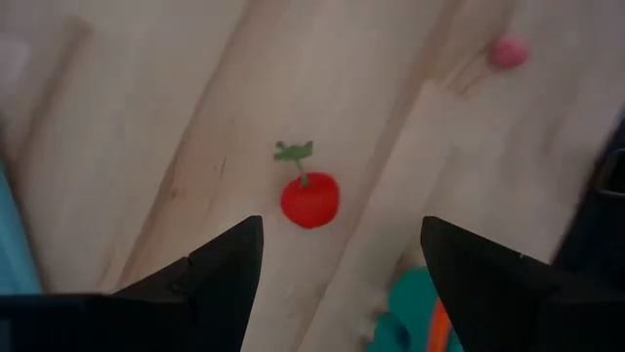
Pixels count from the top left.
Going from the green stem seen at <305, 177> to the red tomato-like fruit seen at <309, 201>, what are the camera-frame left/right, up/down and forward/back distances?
right 0.3 centimetres; down 1.5 centimetres; back 0.6 centimetres

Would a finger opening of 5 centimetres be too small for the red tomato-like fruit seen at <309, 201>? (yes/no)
no

